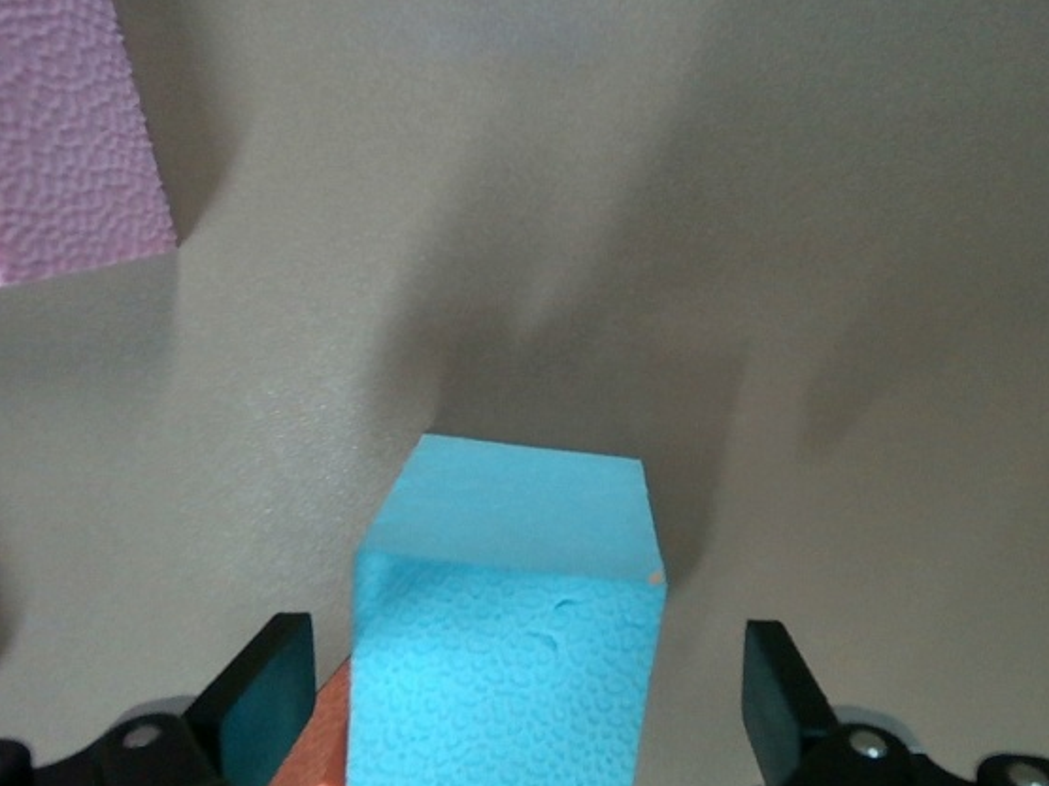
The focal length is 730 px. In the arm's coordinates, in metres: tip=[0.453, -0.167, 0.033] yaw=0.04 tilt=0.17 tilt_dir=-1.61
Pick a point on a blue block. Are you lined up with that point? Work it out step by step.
Blue block: at (508, 594)
Going straight down, the gripper lands at: (529, 657)
Error right in the picture ≈ -0.002 m
Error up in the picture ≈ 0.028 m
Picture right, in the arm's axes = (cos(yaw), sin(yaw)) = (cos(0.04), sin(0.04)) = (0.999, 0.040)
Picture up, in the arm's axes = (-sin(yaw), cos(yaw)) = (-0.040, 0.999)
Move = error right · picture right + error up · picture up = -0.002 · (0.999, 0.040) + 0.028 · (-0.040, 0.999) = (-0.003, 0.028) m
Goal = tip + move = (0.453, -0.167) + (-0.003, 0.028) = (0.450, -0.139) m
Length of the move = √((-0.003)² + 0.028²) = 0.028 m
Lined up (within 0.02 m)? 0.028 ≥ 0.02, so no
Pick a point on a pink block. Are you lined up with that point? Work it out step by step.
Pink block: at (65, 189)
Going straight down, the gripper lands at: (529, 657)
Error right in the picture ≈ -0.088 m
Error up in the picture ≈ 0.104 m
Picture right, in the arm's axes = (cos(yaw), sin(yaw)) = (cos(0.04), sin(0.04)) = (0.999, 0.040)
Picture up, in the arm's axes = (-sin(yaw), cos(yaw)) = (-0.040, 0.999)
Move = error right · picture right + error up · picture up = -0.088 · (0.999, 0.040) + 0.104 · (-0.040, 0.999) = (-0.092, 0.100) m
Goal = tip + move = (0.453, -0.167) + (-0.092, 0.100) = (0.361, -0.067) m
Length of the move = √((-0.092)² + 0.100²) = 0.136 m
Lined up (within 0.02 m)? 0.136 ≥ 0.02, so no
